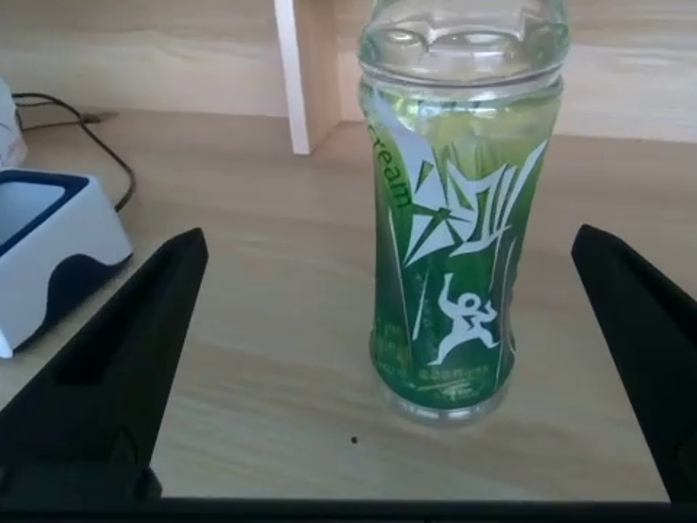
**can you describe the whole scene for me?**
a bottle with a green label and white designs stands upright on a pale wood surface, with black gripper fingers on either side. at the left there's a white and dark blue object, with a black cable behind it. a light wooden panel runs along the back, with an upright divider sticking out from it.

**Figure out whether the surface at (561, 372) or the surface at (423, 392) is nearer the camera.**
The surface at (423, 392)

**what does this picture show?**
a clear bottle with a green label stands on a light wooden surface between two black gripper fingers.

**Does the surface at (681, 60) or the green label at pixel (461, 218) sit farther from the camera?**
The surface at (681, 60)

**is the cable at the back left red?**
no, it's black

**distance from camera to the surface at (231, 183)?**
0.446 metres

